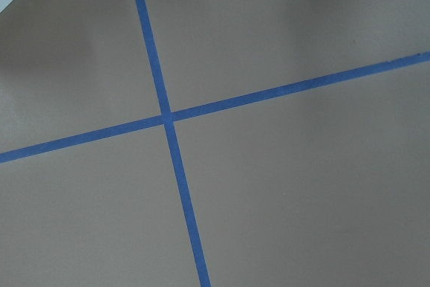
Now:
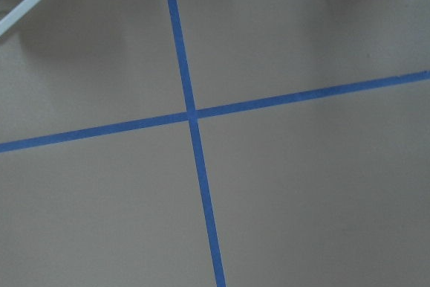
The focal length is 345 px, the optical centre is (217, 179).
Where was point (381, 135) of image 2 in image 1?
[374, 126]
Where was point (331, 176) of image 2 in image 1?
[322, 174]
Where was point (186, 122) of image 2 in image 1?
[162, 126]
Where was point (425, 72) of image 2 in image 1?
[417, 55]
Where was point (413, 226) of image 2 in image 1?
[417, 224]
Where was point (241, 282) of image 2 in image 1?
out of view
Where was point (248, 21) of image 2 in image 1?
[221, 14]
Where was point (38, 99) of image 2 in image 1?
[5, 112]
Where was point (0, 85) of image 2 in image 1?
out of view
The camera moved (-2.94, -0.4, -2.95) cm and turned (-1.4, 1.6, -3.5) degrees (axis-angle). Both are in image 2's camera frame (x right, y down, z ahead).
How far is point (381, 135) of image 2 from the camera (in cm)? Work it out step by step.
Same point in image 1: (374, 126)
Lens distortion: small
With the camera's turn undone = (374, 126) rotated by (1.4, -1.6, 3.5) degrees = (366, 127)
Shift in x = 366 - 381 = -15 px
Pixels from centre = 366 - 217 = 149 px
Depth = (focal length * move right - pixels from centre * move ahead) / shift = (345 * (-2.94) - 149 * (-2.95)) / (-15) = (-1014.3 - (-439.55)) / (-15) = -574.75 / (-15) = 38.3 cm
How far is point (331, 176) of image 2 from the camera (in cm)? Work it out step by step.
Same point in image 1: (322, 174)
Lens distortion: small
With the camera's turn undone = (322, 174) rotated by (1.4, -1.6, 3.5) degrees = (312, 172)
Shift in x = 312 - 331 = -19 px
Pixels from centre = 312 - 217 = 95 px
Depth = (focal length * move right - pixels from centre * move ahead) / shift = (345 * (-2.94) - 95 * (-2.95)) / (-19) = (-1014.3 - (-280.25)) / (-19) = -734.05 / (-19) = 38.6 cm
